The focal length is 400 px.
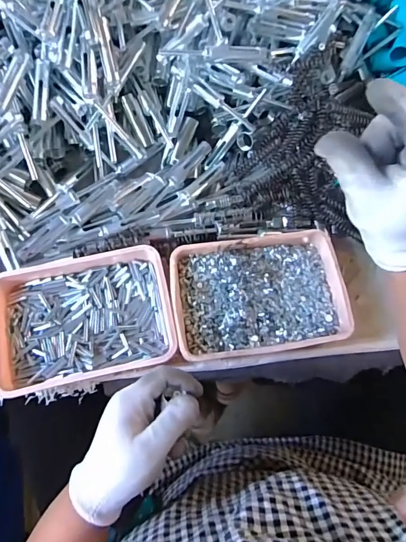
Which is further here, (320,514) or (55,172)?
(55,172)

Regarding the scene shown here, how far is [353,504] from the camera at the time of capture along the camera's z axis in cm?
30.5

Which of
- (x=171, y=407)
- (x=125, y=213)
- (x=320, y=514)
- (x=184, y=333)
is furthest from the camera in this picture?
(x=125, y=213)

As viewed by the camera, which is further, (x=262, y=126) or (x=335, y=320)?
(x=262, y=126)

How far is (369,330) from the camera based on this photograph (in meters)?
0.515

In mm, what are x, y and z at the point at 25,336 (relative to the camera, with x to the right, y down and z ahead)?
(-205, 75, 466)

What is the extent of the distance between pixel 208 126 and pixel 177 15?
0.139 metres

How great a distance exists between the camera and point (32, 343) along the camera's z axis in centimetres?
46.3

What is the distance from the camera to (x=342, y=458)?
55.9 centimetres

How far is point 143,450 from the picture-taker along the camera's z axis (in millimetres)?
320

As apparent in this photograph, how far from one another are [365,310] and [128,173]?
363 mm

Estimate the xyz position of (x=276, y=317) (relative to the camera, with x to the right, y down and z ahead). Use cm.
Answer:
(8.7, 5.5, 47.7)

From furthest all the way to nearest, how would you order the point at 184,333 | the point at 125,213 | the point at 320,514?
the point at 125,213
the point at 184,333
the point at 320,514

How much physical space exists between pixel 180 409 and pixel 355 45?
498mm

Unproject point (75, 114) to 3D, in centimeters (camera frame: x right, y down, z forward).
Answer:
(-15.7, -19.3, 48.1)

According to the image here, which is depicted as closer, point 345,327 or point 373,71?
point 345,327

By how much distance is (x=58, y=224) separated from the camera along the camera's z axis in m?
0.506

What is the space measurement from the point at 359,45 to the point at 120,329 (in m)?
0.476

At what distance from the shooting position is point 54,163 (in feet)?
1.772

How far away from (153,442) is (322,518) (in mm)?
132

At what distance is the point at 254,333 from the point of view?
47.1cm

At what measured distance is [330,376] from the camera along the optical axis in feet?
1.675

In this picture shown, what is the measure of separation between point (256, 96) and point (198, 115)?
89mm
